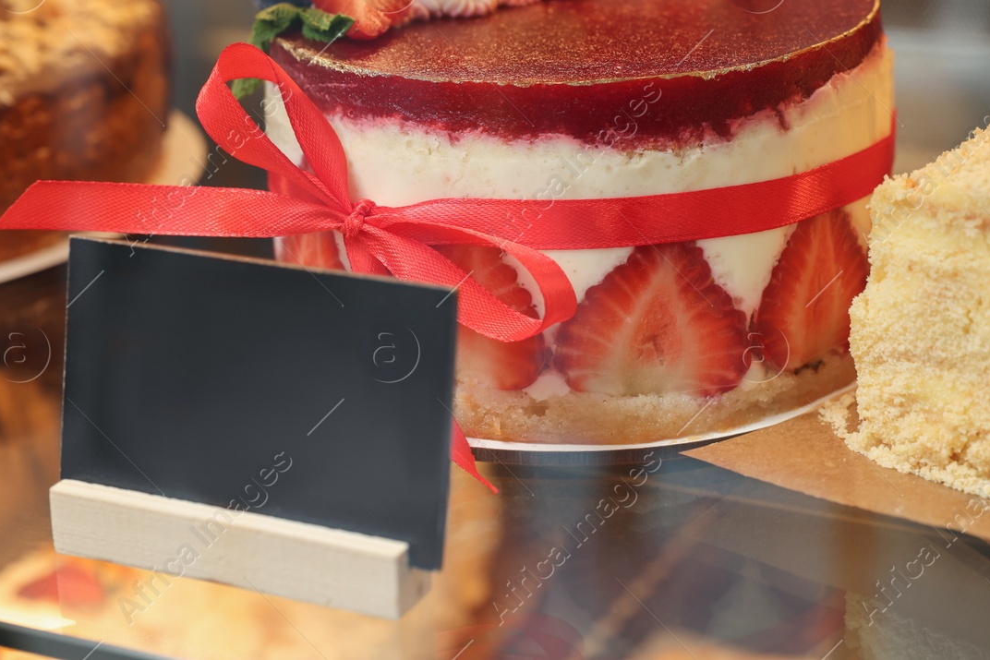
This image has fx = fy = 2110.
Can you tell whether the sliced strawberry in cake at (655, 330) is broader than 20 millimetres?
=> Yes
I want to know how far the wooden sign stand at (237, 549) is from the camera. Roughly is fine. Spell it out.
=> Four hundred eighty-three millimetres
real length of the wooden sign stand at (237, 549)? Roughly is fine. Spell it out.
=> Eighty-eight millimetres
